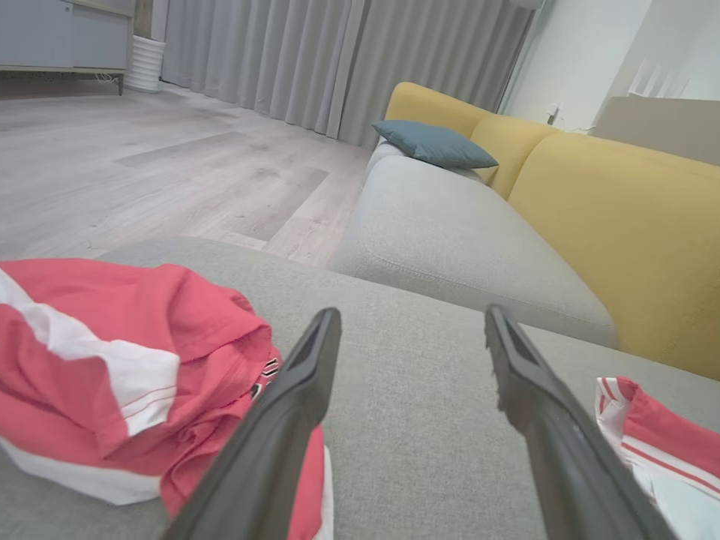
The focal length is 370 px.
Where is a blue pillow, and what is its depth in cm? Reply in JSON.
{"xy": [433, 145], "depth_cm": 162.4}
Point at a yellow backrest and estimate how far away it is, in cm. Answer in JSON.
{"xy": [680, 226], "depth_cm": 70.1}
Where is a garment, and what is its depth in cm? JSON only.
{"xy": [680, 442], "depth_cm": 29.0}
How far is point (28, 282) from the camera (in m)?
0.232
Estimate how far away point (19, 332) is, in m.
0.191
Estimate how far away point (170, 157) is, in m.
1.650
